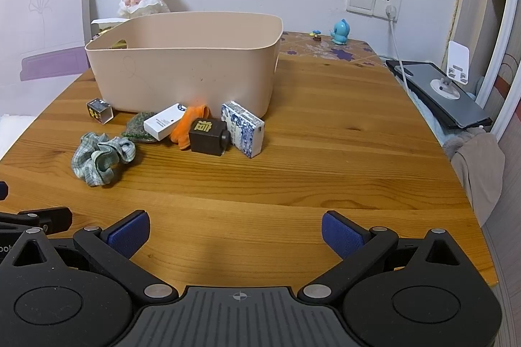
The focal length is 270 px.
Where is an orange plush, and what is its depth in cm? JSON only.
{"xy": [180, 136], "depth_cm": 32.5}
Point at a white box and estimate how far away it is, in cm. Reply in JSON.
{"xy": [160, 126], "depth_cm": 31.6}
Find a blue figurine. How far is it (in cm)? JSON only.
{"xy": [340, 31], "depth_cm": 62.5}
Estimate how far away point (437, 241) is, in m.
0.07
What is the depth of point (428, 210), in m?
0.26
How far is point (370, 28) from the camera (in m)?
0.67
